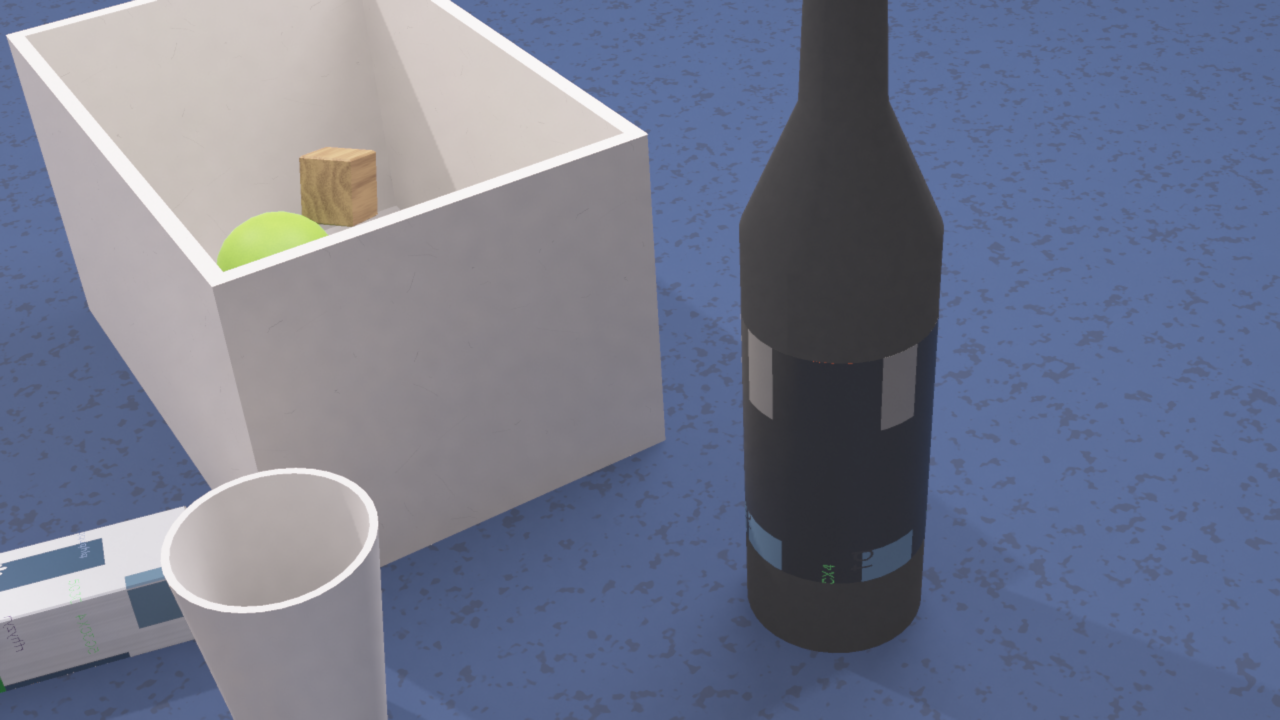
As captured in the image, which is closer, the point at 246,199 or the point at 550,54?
the point at 246,199

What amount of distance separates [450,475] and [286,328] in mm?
122

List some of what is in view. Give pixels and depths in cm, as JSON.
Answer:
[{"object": "block", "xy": [338, 186], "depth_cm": 82.1}]

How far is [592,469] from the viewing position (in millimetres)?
785

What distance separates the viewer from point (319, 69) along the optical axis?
93.2 centimetres

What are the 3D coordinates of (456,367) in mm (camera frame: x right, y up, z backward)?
(-80, -3, -708)

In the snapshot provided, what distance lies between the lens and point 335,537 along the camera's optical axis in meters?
0.638

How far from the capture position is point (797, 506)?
0.639 meters

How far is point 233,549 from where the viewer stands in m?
0.633

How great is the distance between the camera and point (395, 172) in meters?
0.984

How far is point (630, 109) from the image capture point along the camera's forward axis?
3.612 feet

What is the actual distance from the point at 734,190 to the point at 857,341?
42.8 centimetres

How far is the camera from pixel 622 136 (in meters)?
0.705

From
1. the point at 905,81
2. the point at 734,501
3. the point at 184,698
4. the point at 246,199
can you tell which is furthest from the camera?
the point at 905,81

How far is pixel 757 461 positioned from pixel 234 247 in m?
0.305

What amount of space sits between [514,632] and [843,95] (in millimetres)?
283

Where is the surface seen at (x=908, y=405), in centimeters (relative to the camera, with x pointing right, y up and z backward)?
(10.2, -1.7, -61.5)

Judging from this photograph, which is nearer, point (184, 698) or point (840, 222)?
point (840, 222)
